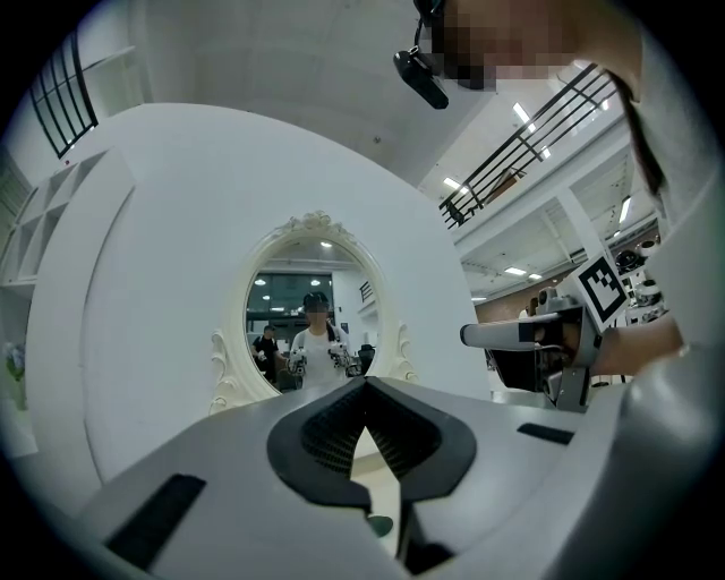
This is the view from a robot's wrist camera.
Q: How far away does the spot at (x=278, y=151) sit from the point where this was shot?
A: About 24.7 inches.
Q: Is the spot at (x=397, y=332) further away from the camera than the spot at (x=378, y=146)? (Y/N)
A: N
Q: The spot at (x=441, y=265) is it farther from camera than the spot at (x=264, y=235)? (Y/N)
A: Y
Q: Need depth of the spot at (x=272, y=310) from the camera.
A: I'd say 19.3 inches.
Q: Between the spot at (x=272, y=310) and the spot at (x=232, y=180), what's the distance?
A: About 22.0 inches, straight-line.
